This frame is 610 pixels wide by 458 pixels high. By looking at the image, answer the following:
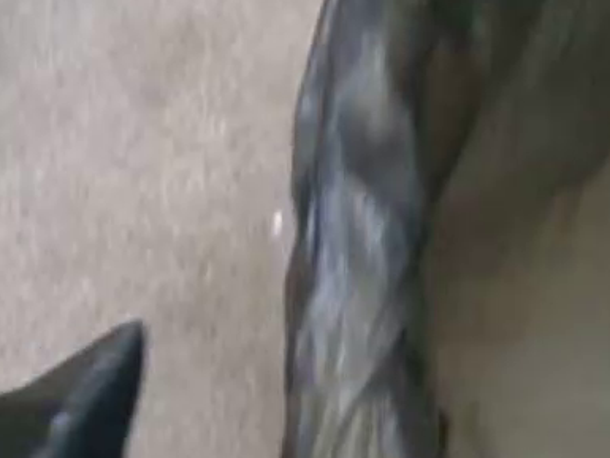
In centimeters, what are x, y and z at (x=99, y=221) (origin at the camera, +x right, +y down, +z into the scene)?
(-9.4, -0.1, 36.2)

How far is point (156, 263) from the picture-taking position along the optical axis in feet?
1.171

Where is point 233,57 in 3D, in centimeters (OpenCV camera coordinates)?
(-3.5, -6.2, 40.1)

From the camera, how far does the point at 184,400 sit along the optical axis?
334mm

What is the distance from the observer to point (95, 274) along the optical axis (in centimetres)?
35.3

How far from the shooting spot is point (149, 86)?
1.281ft

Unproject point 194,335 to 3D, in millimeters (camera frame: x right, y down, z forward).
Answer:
(-49, 36, 346)

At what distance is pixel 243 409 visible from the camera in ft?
1.105

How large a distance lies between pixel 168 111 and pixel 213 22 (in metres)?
0.045

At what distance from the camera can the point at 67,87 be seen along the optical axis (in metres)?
0.386

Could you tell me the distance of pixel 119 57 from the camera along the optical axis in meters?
0.394

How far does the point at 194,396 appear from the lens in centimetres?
33.6

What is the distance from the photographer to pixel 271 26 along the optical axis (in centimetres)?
41.0
